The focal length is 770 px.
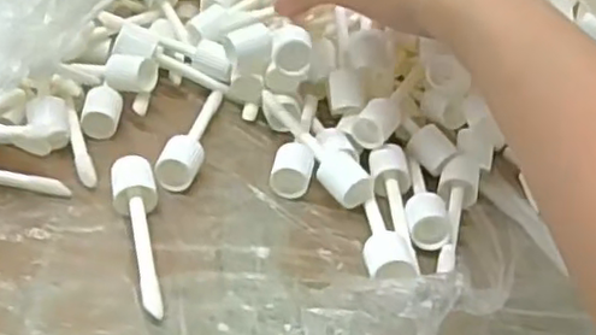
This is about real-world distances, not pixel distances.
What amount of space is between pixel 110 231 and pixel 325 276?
0.09 m

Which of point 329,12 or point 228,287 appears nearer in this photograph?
point 228,287

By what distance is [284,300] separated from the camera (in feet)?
0.99

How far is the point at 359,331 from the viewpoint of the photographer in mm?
289

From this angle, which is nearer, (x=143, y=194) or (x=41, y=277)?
(x=41, y=277)

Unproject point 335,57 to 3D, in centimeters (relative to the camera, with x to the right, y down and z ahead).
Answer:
(2.0, -5.8, 40.7)

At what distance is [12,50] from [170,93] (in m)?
0.13

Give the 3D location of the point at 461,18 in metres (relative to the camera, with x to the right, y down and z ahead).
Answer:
(0.063, -0.057, 0.299)

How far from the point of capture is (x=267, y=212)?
346mm

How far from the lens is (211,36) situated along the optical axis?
424 millimetres

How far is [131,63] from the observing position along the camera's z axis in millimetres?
387

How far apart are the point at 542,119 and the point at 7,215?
219 mm

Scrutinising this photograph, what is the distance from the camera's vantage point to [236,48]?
0.38 m

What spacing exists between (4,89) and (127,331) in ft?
0.35

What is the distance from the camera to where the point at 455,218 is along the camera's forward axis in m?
0.36

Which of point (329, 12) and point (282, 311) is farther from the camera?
point (329, 12)

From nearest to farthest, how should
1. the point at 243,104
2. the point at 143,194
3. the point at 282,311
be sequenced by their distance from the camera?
the point at 282,311 < the point at 143,194 < the point at 243,104

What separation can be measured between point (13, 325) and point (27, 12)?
0.12 m

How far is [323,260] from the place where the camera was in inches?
12.72

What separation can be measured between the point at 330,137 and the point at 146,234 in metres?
0.11

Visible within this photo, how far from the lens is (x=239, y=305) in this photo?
298 millimetres

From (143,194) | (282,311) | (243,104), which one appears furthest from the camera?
(243,104)

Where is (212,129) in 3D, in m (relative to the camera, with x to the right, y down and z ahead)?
(-0.044, -0.020, 0.398)
